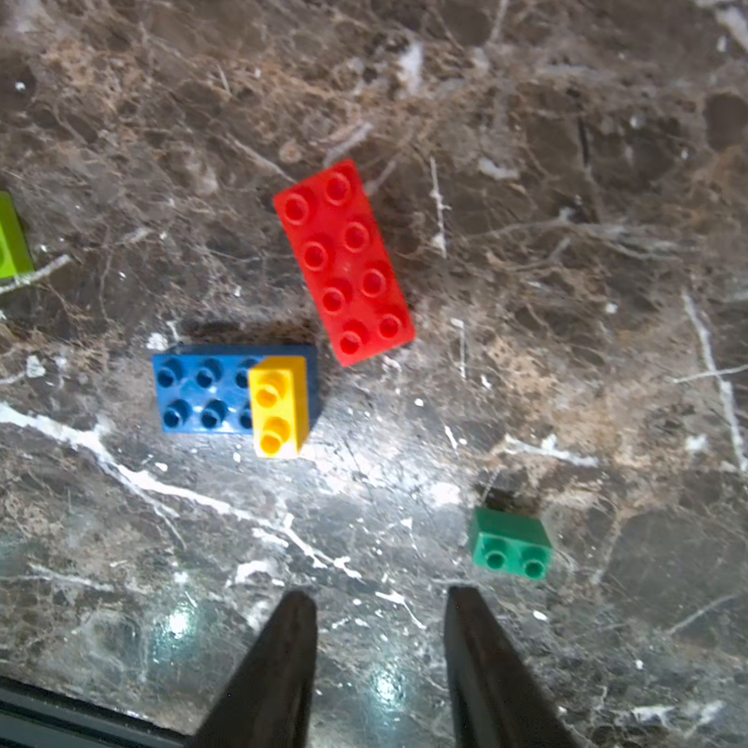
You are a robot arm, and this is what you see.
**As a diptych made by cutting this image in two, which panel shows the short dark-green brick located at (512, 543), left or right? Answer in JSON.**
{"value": "right"}

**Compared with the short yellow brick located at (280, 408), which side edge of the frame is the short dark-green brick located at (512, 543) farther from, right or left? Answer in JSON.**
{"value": "left"}

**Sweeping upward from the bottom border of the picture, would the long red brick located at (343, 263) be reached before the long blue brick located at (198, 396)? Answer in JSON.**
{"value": "no"}

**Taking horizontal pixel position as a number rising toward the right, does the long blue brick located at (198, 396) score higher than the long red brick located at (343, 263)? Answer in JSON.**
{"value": "no"}

